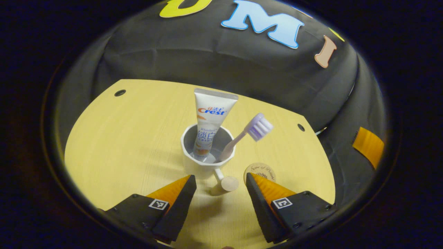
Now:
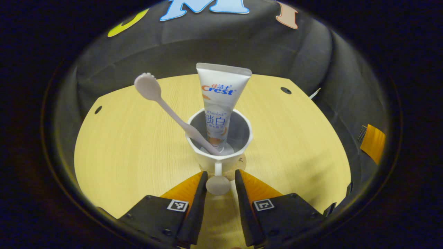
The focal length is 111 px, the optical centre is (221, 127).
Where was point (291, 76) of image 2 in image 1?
[305, 113]
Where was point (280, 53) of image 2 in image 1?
[303, 91]
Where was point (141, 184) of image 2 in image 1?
hidden
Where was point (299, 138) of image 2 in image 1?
[305, 166]
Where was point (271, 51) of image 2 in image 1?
[298, 88]
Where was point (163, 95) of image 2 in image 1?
hidden
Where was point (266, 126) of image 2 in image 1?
[287, 154]
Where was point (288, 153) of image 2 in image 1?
[298, 176]
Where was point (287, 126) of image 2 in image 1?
[299, 156]
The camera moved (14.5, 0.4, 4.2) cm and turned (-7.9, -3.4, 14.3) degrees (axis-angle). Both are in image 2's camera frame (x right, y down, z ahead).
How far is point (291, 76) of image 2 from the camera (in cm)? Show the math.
In image 1: (305, 113)
Lens distortion: too large to triangulate
Depth ≈ 53.3 cm
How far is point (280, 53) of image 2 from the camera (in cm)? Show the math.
In image 1: (303, 91)
Lens distortion: too large to triangulate
Depth ≈ 40.1 cm
